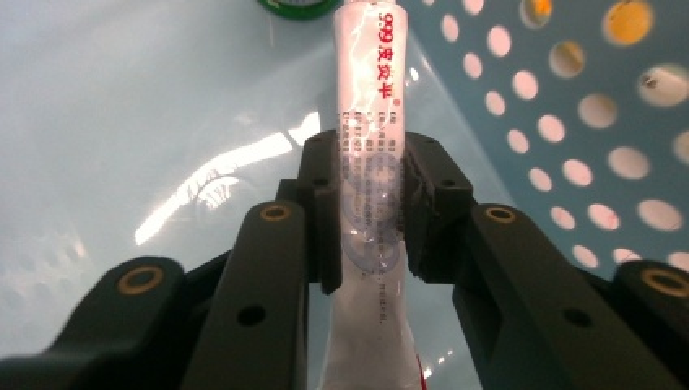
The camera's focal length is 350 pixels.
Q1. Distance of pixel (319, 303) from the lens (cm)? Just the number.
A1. 12.5

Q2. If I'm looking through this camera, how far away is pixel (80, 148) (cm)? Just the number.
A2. 12.4

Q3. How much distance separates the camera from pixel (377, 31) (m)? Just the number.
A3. 0.084

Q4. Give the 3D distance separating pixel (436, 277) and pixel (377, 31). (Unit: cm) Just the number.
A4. 6.2

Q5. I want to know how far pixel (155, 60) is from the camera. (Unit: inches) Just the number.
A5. 5.1

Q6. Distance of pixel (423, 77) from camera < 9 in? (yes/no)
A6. yes

